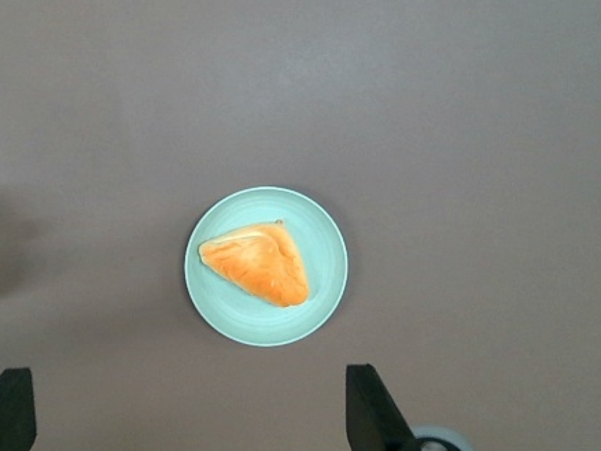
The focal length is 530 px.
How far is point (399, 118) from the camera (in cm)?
65.7
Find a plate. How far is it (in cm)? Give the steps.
Location: (247, 320)
Edges: (184, 266), (346, 266)
Span in pixels = 346 - 184 = 162 px
Actual span ~ 20.0 cm
Depth = focal length * actual span / span in pixels = 530 * 20.0 / 162 = 65.4 cm
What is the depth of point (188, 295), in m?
0.672
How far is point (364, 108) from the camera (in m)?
0.655
